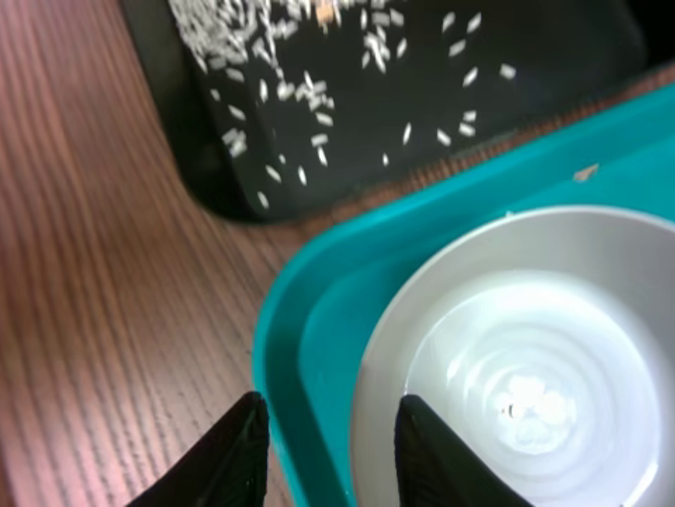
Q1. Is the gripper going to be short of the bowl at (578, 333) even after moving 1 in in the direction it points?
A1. Yes

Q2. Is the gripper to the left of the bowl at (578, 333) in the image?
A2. Yes

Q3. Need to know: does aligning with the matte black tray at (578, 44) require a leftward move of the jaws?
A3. No

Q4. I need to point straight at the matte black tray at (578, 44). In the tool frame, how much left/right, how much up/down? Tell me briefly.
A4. Move 96 mm right and 71 mm up.

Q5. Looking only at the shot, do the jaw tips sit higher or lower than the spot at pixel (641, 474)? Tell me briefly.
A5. In the shot, the jaw tips appear higher than the spot at pixel (641, 474).

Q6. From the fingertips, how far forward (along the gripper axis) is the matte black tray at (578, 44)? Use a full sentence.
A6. The gripper's remaining advance to be level with the matte black tray at (578, 44) is 123 mm.

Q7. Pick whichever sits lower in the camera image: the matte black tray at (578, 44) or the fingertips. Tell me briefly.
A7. The fingertips are lower in the camera image.

